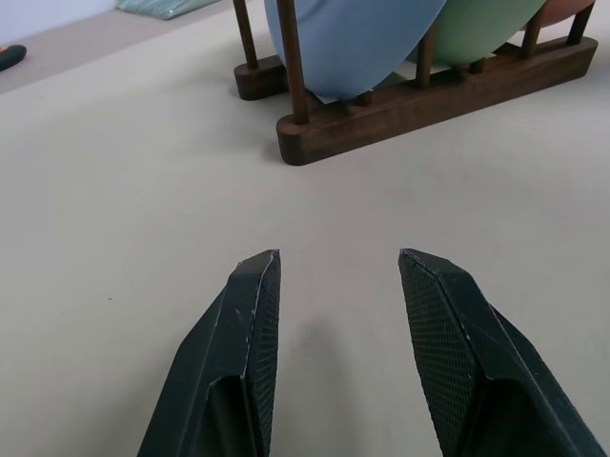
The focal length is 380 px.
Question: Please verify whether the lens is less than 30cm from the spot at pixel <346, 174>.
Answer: yep

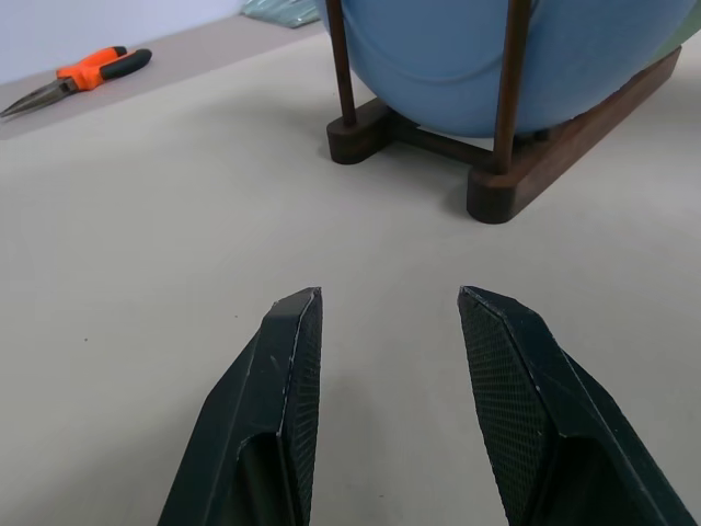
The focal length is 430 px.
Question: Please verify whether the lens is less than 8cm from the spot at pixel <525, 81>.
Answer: nope

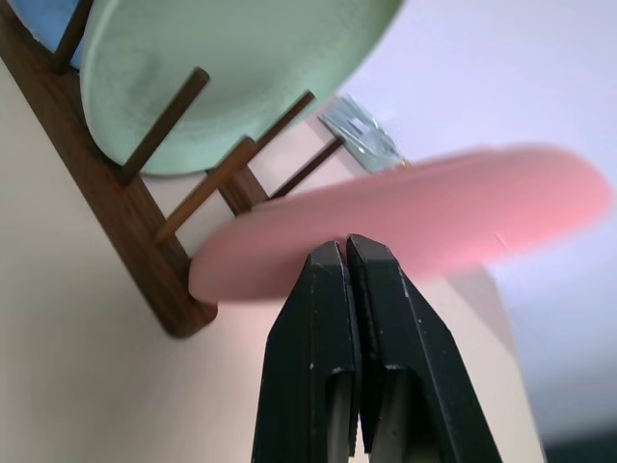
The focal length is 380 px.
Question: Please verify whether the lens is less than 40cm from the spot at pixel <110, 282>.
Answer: yep

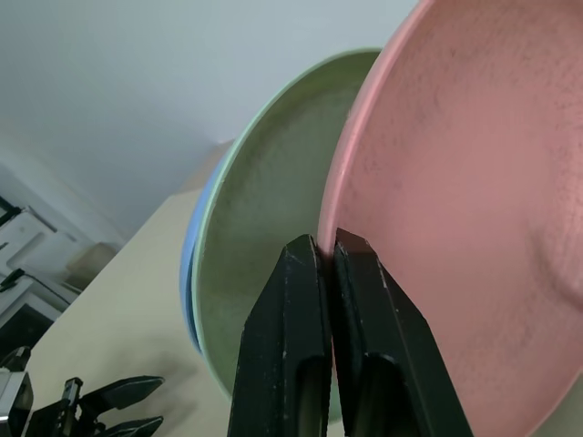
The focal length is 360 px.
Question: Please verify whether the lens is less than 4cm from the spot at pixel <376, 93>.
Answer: nope

